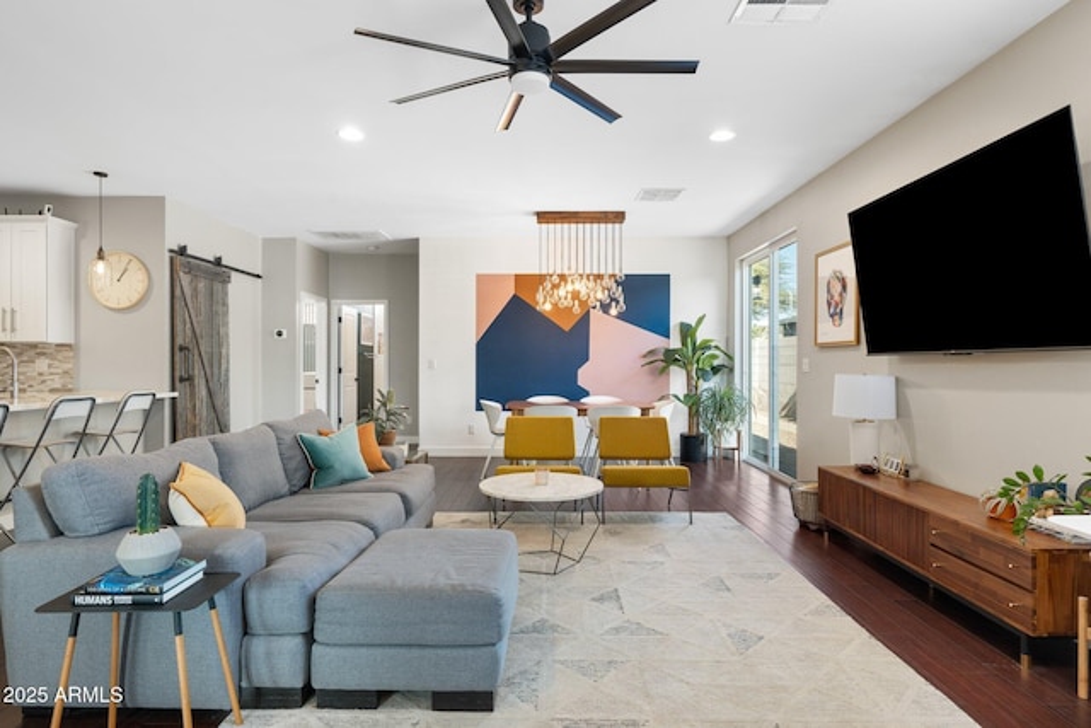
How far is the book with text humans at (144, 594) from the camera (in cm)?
175.5
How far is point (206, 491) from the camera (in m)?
2.490
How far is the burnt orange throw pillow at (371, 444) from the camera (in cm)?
419.1
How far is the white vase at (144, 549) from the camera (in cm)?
181.8
